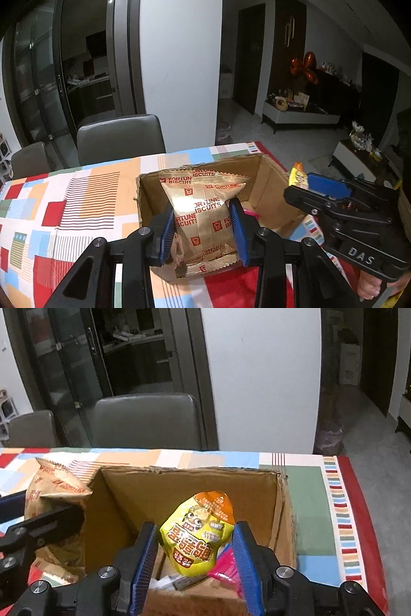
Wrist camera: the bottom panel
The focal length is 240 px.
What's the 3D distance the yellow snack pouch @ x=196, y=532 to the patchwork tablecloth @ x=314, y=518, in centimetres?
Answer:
32.0 centimetres
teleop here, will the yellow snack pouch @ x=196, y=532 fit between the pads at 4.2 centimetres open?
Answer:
yes
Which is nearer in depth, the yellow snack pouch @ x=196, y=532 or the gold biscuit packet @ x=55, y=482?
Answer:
the yellow snack pouch
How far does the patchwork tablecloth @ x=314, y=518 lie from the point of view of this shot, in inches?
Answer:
14.1 inches
